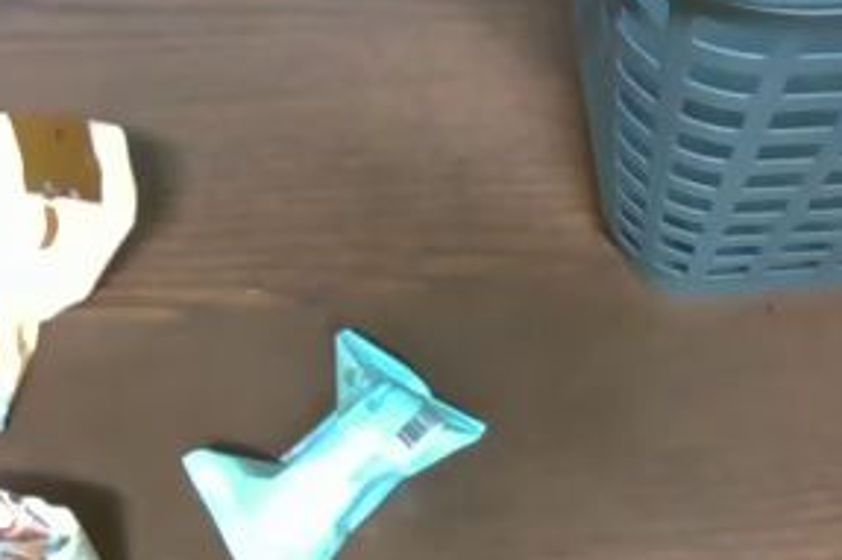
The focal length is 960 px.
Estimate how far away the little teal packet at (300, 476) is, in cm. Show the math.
Real size ≈ 11.8 cm
Opposite edges: (226, 546), (414, 370)
Size in the image = √((414 − 226)² + (546 − 370)²) = 258 px
Distance from the camera = focal length × real size / size in the image = 960 × 11.8 / 258 = 43.9 cm
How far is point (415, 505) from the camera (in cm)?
46.6
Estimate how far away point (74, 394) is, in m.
0.486
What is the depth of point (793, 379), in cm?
50.3
